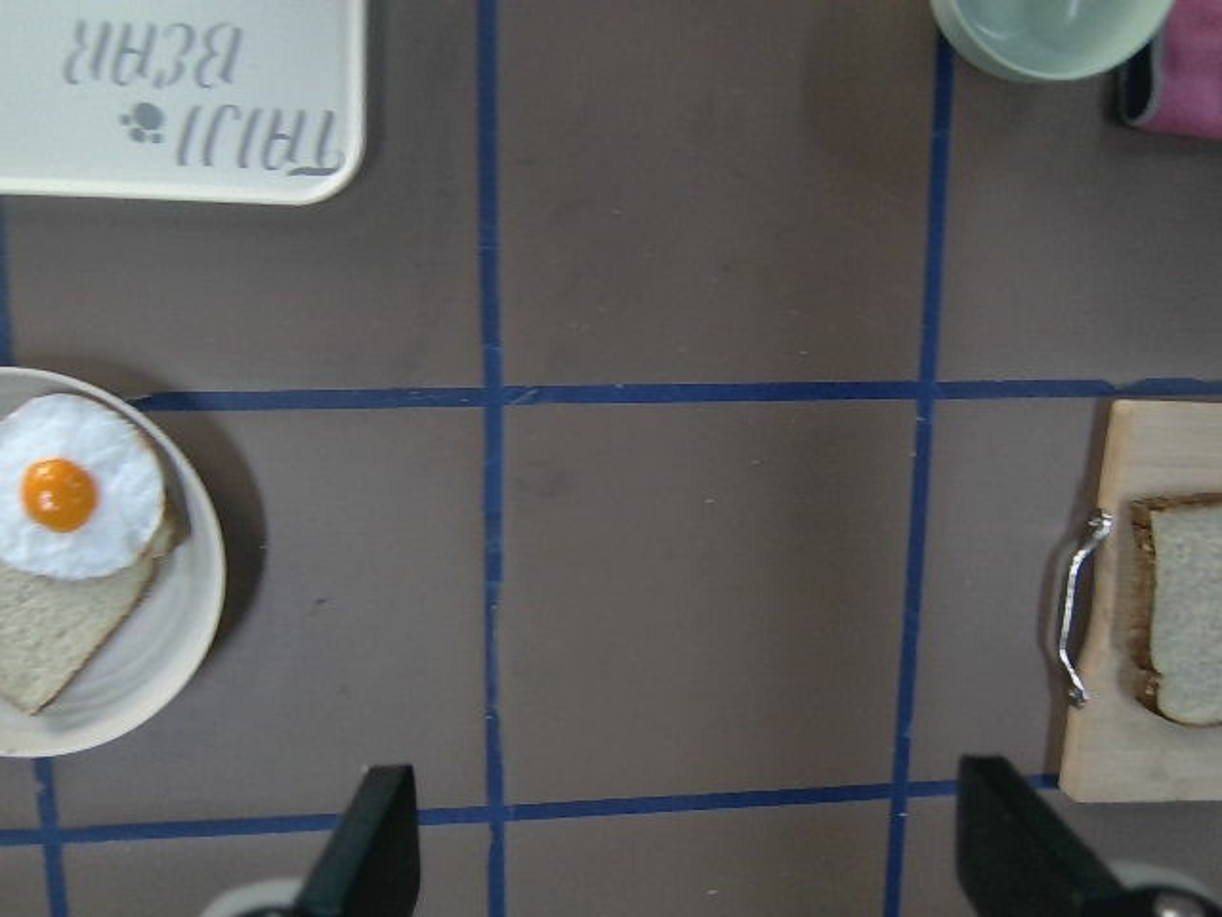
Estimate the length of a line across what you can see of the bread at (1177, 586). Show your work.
Actual span ≈ 13.0 cm
Endpoints: (1177, 497), (1177, 721)
Span in pixels = 721 - 497 = 224 px
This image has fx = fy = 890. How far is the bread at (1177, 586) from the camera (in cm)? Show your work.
Distance from the camera = focal length · actual span / span in pixels = 890 · 13.0 / 224 = 51.7 cm
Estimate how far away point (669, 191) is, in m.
0.46
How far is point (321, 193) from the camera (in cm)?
44.0
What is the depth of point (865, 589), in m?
0.50
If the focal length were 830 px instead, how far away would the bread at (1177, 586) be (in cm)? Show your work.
Distance from the camera = focal length · actual span / span in pixels = 830 · 13.0 / 224 = 48.2 cm
